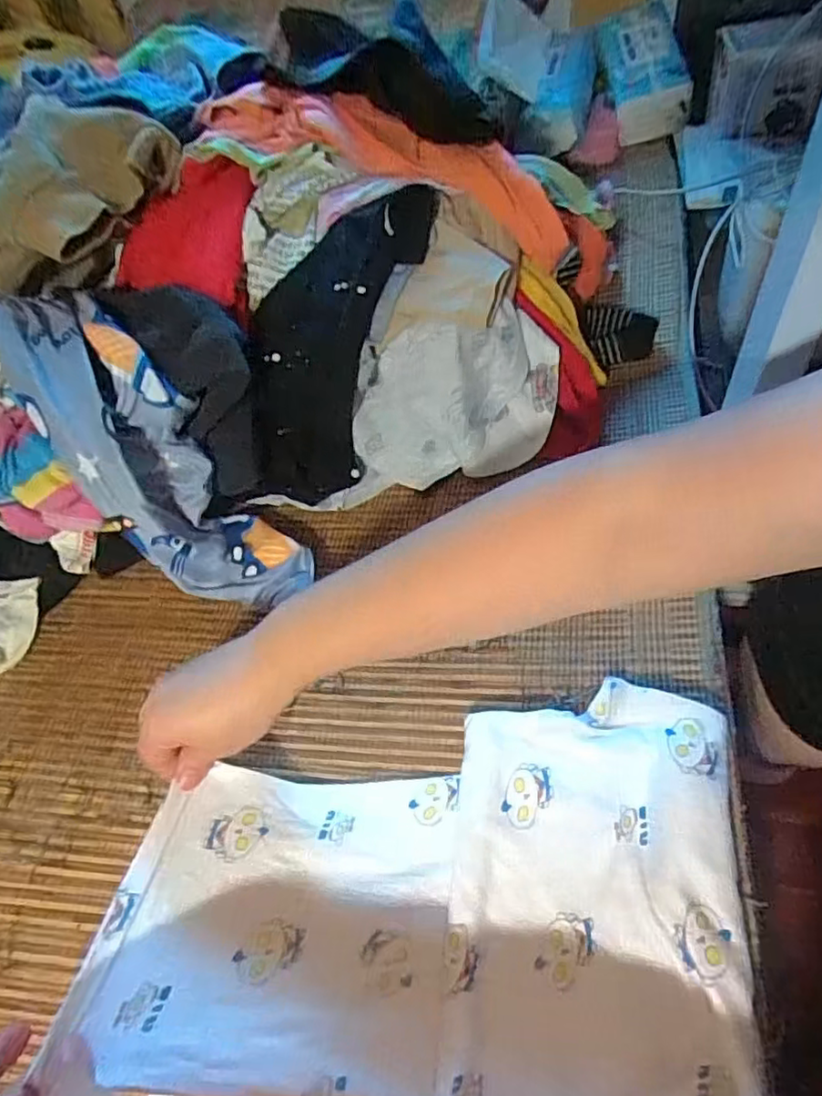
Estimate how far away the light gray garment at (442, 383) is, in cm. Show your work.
Endpoints: (360, 399), (557, 399)
Physical span: about 16.2 cm
Span in pixels = 557 - 360 = 197 px
Focal length: about 610 px
Distance from the camera = focal length * physical span / span in pixels = 610 * 16.2 / 197 = 50.2 cm
